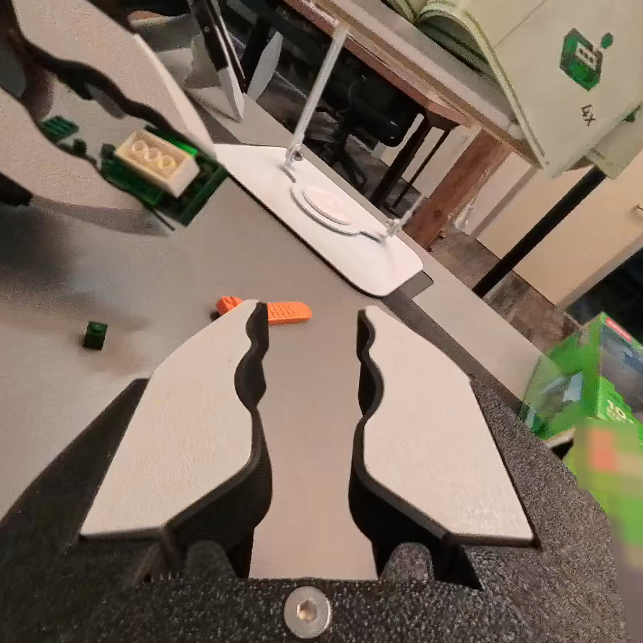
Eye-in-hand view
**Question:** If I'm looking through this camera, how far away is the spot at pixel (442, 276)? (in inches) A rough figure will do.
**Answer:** 19 inches.

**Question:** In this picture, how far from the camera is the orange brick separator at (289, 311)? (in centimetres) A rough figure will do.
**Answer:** 27 centimetres.

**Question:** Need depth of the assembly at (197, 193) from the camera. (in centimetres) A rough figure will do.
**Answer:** 17 centimetres.

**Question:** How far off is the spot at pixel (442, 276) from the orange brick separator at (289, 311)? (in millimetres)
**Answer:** 282 millimetres.

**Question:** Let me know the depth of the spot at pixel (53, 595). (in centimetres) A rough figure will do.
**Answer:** 5 centimetres.

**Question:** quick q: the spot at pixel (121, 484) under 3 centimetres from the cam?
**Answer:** No.

